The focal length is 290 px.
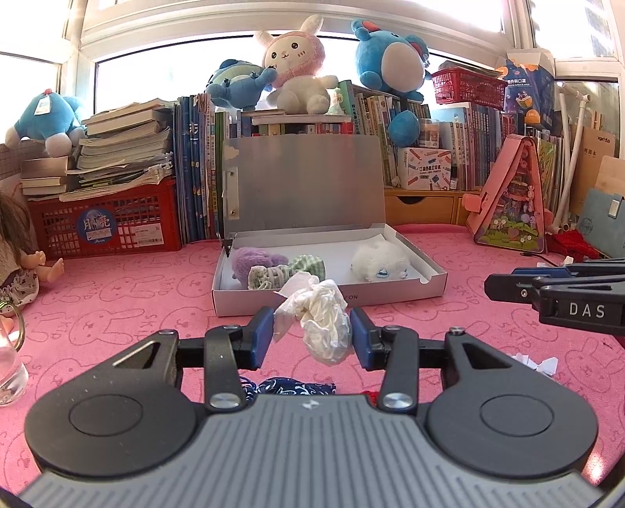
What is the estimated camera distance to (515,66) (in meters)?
0.609

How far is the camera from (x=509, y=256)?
0.488 m

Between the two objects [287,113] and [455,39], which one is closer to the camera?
[287,113]

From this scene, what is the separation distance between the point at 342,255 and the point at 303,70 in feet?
1.385

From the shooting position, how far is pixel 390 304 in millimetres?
349

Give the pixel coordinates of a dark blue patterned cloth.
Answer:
(291, 389)

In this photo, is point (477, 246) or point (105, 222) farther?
point (477, 246)

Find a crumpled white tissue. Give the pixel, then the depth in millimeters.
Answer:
[317,319], 139 millimeters

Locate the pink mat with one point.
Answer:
(129, 313)

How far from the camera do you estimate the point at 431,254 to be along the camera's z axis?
0.503m

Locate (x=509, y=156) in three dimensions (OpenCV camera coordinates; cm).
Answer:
(40.7, -18.3, 48.1)

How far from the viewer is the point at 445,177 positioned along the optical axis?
61.5 centimetres

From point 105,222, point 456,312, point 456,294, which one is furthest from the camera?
point 105,222

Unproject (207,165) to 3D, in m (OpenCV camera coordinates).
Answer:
(-0.199, -0.152, 0.516)

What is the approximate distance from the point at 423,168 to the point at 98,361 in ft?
2.200

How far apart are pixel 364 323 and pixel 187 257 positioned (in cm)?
44.4

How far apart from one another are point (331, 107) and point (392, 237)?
34.7 cm

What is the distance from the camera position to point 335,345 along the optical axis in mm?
128

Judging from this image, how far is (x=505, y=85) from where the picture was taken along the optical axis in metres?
0.598

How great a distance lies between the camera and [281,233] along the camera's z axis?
52.5 centimetres
